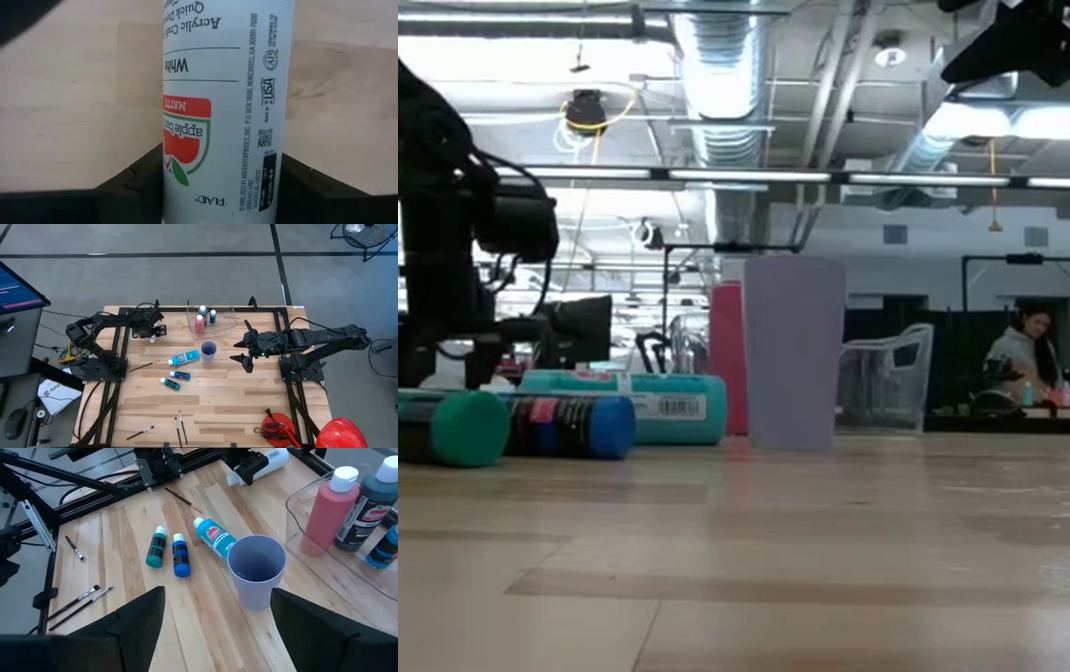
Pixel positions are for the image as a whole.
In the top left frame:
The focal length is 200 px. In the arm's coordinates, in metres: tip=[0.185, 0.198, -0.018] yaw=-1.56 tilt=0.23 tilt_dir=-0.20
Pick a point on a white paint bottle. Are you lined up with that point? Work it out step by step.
White paint bottle: pixel (224, 106)
Going straight down, the gripper lands at: (219, 149)
Offset right in the image ~ -0.004 m
Offset up in the image ~ 0.028 m
Image right, in the arm's axes = (cos(yaw), sin(yaw)) = (cos(-1.56), sin(-1.56)) = (0.011, -1.000)
Image up, in the arm's axes = (-sin(yaw), cos(yaw)) = (1.000, 0.011)
Move = offset right * image right + offset up * image up = -0.004 * (0.011, -1.000) + 0.028 * (1.000, 0.011) = (0.028, 0.004) m
Goal = tip + move = (0.185, 0.198) + (0.028, 0.004) = (0.213, 0.202) m
Length of the move = sqrt(0.028**2 + 0.004**2) = 0.028 m
Lined up (within 0.02 m)? 0.028 >= 0.02, so no
